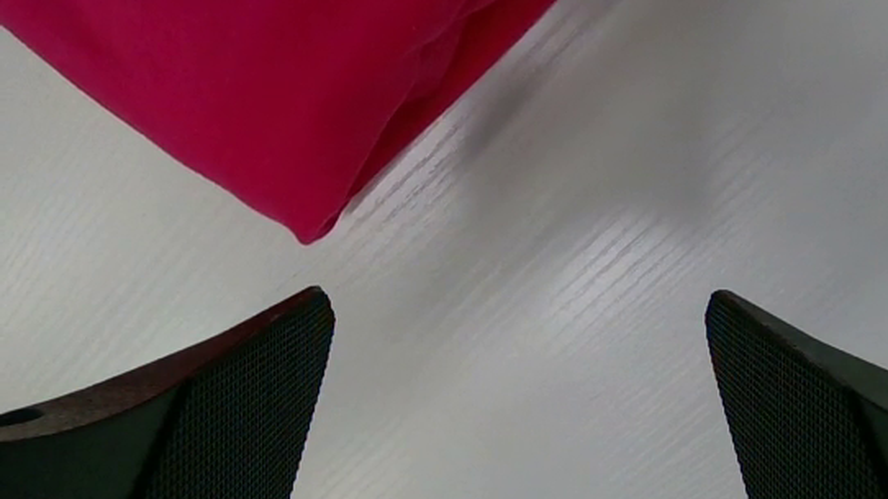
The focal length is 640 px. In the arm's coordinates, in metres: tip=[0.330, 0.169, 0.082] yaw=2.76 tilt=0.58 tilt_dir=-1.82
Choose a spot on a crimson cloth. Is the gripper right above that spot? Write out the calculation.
Crimson cloth: pixel (279, 0)
Spot straight below the gripper: (536, 219)
Offset right in the picture ≈ -0.058 m
Offset up in the picture ≈ 0.067 m
Picture right, in the arm's axes = (cos(yaw), sin(yaw)) = (cos(2.76), sin(2.76)) = (-0.928, 0.372)
Picture up, in the arm's axes = (-sin(yaw), cos(yaw)) = (-0.372, -0.928)
Move = offset right × picture right + offset up × picture up = -0.058 × (-0.928, 0.372) + 0.067 × (-0.372, -0.928) = (0.029, -0.084) m
Goal = tip + move = (0.330, 0.169) + (0.029, -0.084) = (0.359, 0.085) m
Length of the move = √(0.029² + (-0.084)²) = 0.089 m
Lined up (within 0.02 m)? 0.089 ≥ 0.02, so no
